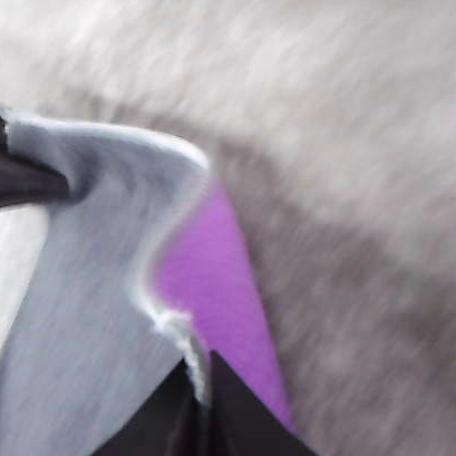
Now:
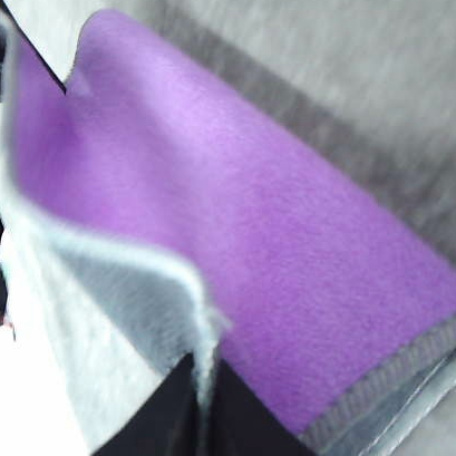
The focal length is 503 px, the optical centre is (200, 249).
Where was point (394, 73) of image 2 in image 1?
hidden
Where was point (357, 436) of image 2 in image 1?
out of view
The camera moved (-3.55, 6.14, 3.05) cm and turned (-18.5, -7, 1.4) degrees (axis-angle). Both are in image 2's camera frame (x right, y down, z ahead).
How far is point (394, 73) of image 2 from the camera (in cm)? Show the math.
Same point in image 1: hidden, so can't triangulate
Estimated depth ≈ 14.7 cm
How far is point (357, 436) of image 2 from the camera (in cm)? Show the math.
Same point in image 1: out of view, so can't triangulate
Estimated depth ≈ 14.1 cm
